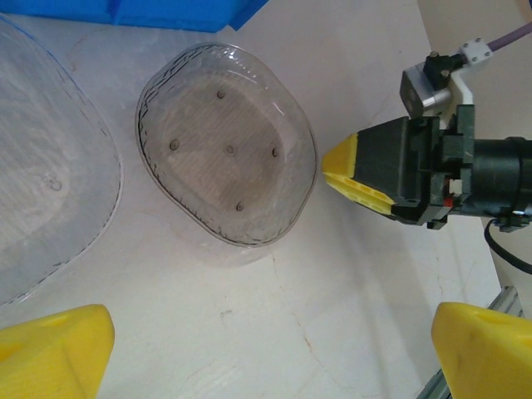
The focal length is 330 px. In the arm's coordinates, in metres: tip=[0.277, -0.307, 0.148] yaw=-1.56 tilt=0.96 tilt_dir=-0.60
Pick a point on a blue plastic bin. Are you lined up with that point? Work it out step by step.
Blue plastic bin: pixel (208, 16)
Going straight down, the gripper lands at: (132, 307)
Gap right in the image ≈ 0.024 m
Gap up in the image ≈ 0.205 m
Image right, in the arm's axes = (cos(yaw), sin(yaw)) = (cos(-1.56), sin(-1.56)) = (0.011, -1.000)
Image up, in the arm's axes = (-sin(yaw), cos(yaw)) = (1.000, 0.011)
Move = gap right * image right + gap up * image up = 0.024 * (0.011, -1.000) + 0.205 * (1.000, 0.011) = (0.205, -0.022) m
Target = tip + move = (0.277, -0.307) + (0.205, -0.022) = (0.482, -0.329) m
Distance to move = sqrt(0.205^2 + (-0.022)^2) = 0.206 m
Lined up (within 0.02 m)? 0.206 >= 0.02, so no
